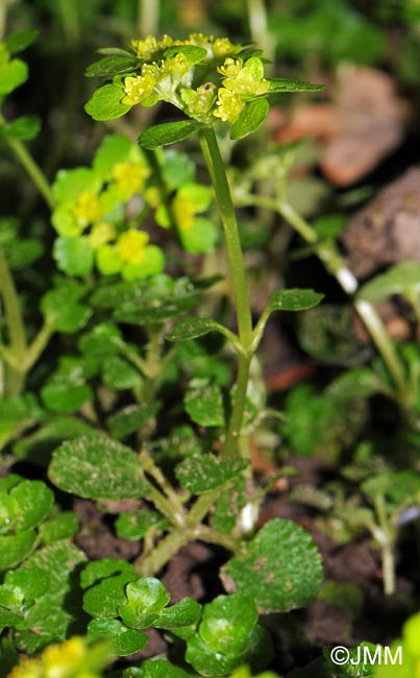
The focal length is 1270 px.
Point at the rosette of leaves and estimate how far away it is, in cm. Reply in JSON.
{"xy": [188, 86], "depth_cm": 20.2}
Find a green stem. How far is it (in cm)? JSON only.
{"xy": [237, 284], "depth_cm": 20.4}
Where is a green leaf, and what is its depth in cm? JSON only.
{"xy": [54, 599], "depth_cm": 21.6}
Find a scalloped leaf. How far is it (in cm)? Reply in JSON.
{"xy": [276, 567], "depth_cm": 22.2}
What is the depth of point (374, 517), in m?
0.258
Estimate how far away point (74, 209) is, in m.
0.246
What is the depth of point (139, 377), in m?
0.253
